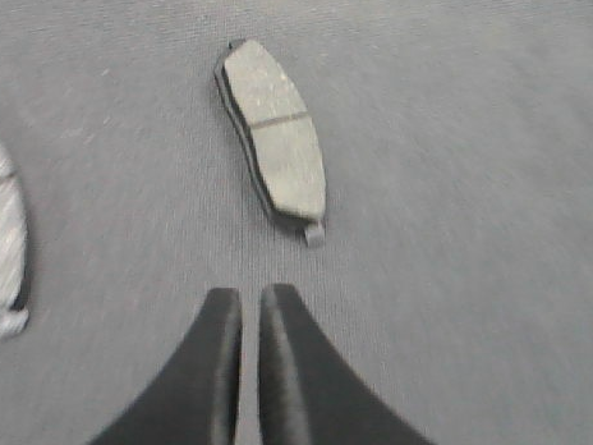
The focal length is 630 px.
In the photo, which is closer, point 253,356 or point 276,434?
point 276,434

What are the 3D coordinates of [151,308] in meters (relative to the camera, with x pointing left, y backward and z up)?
(0.062, -0.267, -0.037)

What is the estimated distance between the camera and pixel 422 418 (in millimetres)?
280

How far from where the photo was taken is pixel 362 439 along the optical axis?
7.2 cm

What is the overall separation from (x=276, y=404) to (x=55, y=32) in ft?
0.900

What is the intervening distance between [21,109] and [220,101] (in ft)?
0.311

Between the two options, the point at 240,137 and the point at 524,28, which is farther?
the point at 524,28

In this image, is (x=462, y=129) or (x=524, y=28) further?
(x=524, y=28)

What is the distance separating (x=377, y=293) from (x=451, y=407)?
0.056 m

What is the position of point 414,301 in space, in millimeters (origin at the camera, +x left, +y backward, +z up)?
(-54, -299, -36)

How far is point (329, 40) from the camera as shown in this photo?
1.125 ft

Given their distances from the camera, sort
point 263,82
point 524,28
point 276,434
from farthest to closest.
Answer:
1. point 524,28
2. point 263,82
3. point 276,434

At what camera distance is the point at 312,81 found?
0.330 metres

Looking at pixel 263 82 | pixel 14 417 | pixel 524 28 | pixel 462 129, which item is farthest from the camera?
pixel 524 28

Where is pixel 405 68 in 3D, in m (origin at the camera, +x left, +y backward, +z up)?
(-0.060, -0.348, 0.085)

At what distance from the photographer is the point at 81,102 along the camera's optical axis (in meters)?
0.293

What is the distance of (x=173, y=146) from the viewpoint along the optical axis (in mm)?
296

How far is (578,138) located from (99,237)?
0.857 feet

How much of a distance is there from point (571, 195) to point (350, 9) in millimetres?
155

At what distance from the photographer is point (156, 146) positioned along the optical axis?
0.294 meters

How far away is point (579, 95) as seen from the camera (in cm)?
37.0

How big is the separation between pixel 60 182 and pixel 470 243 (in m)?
0.197

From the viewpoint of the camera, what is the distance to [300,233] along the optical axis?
0.296 m
